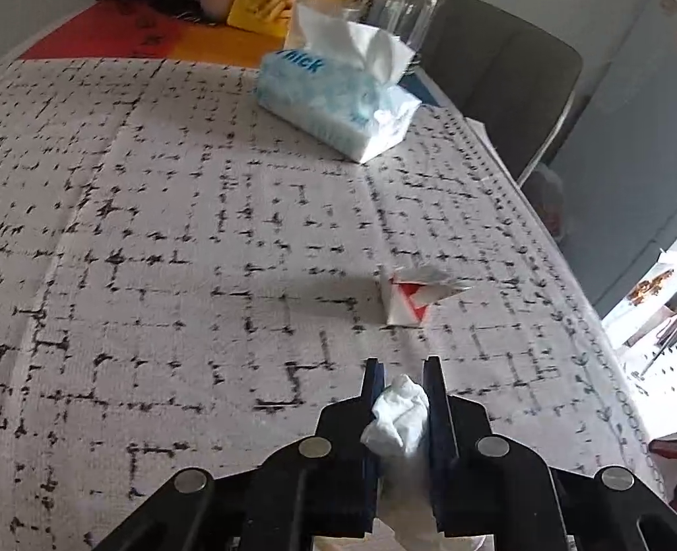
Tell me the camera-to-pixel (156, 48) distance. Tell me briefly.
It's roughly 43.0 cm from the lens.
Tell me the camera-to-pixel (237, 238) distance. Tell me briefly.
It's roughly 25.4 cm from the lens.
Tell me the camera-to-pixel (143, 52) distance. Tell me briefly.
It's roughly 41.6 cm from the lens.
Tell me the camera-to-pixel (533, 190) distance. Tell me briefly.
It's roughly 115.5 cm from the lens.
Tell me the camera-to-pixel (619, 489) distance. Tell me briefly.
It's roughly 5.2 cm from the lens.
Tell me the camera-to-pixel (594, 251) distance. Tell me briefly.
It's roughly 106.4 cm from the lens.
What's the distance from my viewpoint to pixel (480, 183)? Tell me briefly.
Somewhere near 40.1 cm.
